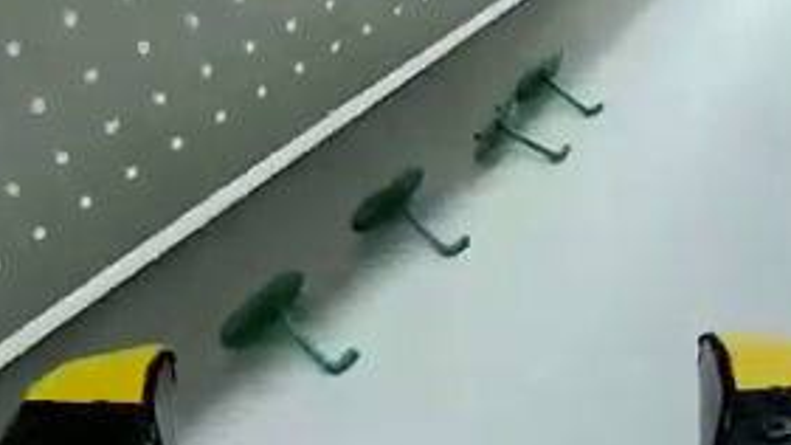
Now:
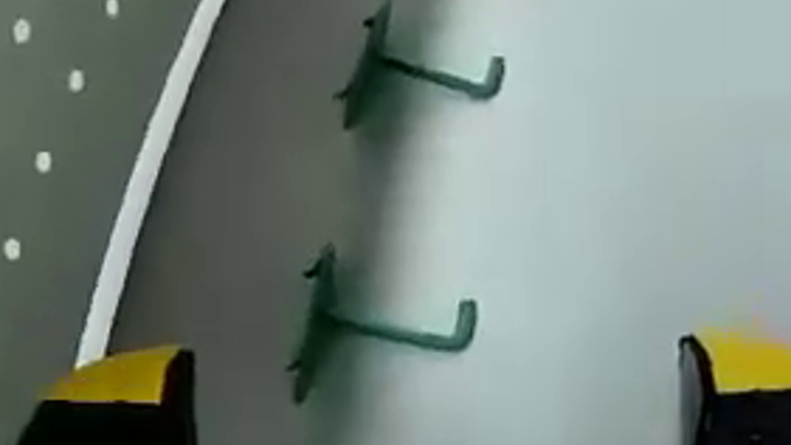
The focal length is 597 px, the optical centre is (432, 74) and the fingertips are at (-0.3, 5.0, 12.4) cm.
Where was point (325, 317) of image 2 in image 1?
[275, 310]
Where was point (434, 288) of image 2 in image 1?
[344, 336]
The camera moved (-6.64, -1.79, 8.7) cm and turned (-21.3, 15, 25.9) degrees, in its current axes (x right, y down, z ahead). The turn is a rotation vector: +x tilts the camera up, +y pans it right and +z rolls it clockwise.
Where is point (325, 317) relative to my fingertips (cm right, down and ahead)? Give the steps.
Same point in image 1: (275, 310)
Lens distortion: too large to triangulate
Depth ≈ 15.5 cm
Right of the camera ≈ -3.0 cm
Down from the camera ≈ 6.8 cm
From the fingertips = (right, down, depth) - fingertips = (-3.0, 6.8, 15.5) - (-0.3, 5.0, 12.4) = (-2.7, 1.8, 3.1) cm
Between the fingers? no
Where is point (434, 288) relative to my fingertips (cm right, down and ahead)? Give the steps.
Same point in image 1: (344, 336)
Lens distortion: noticeable, but triangulation still works here
With the camera's turn undone = (344, 336) rotated by (21.3, -15, -25.9) degrees = (268, 157)
Disparity in x = 268 - 434 = -166 px
Pixels from centre = 268 - 432 = -164 px
Depth = (focal length · move right - pixels from centre · move ahead) / disparity = (597 · (-6.64) - (-164) · 8.7) / (-166) = (-3964.08 - (-1426.8)) / (-166) = -2537.28 / (-166) = 15.3 cm
Right of the camera ≈ 0.1 cm
Down from the camera ≈ 5.7 cm
From the fingertips = (right, down, depth) - fingertips = (0.1, 5.7, 15.3) - (-0.3, 5.0, 12.4) = (0.4, 0.7, 2.9) cm
Between the fingers? no
